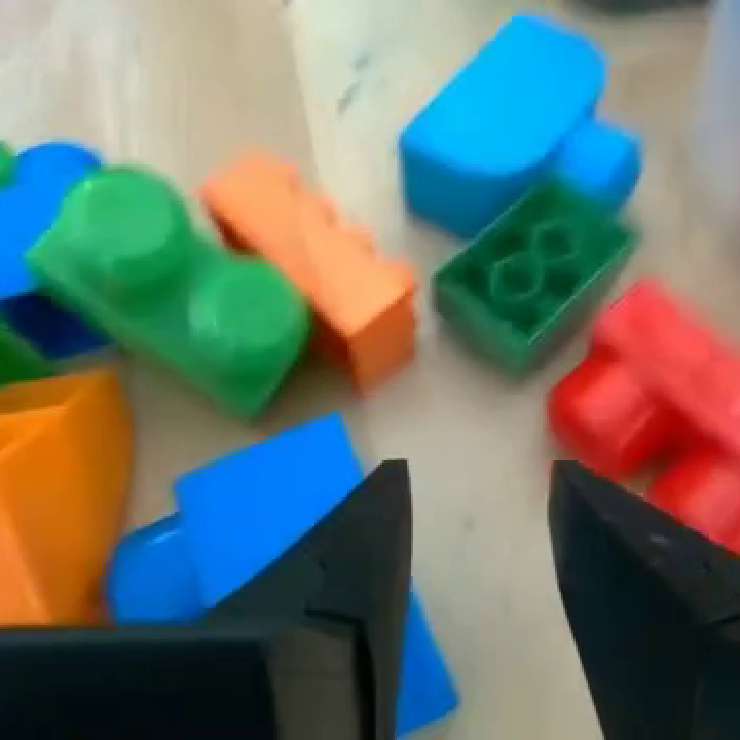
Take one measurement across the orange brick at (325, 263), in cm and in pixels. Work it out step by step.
Physical span ≈ 7.2 cm
Edge pixels: (237, 156), (405, 361)
Span in pixels = sqrt((405 - 237)^2 + (361 - 156)^2) = 265 px
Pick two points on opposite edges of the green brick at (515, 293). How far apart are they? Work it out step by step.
Physical span ≈ 5.1 cm
Edge pixels: (463, 340), (610, 211)
Span in pixels = sqrt((610 - 463)^2 + (340 - 211)^2) = 196 px
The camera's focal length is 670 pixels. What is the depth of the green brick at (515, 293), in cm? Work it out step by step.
Distance = focal length * physical span / span in pixels = 670 * 5.1 / 196 = 17.4 cm
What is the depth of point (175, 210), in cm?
14.7
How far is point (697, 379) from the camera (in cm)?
14.6
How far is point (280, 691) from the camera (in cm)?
3.7
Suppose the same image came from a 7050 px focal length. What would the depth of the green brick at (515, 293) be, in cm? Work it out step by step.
Distance = focal length * physical span / span in pixels = 7050 * 5.1 / 196 = 183.4 cm
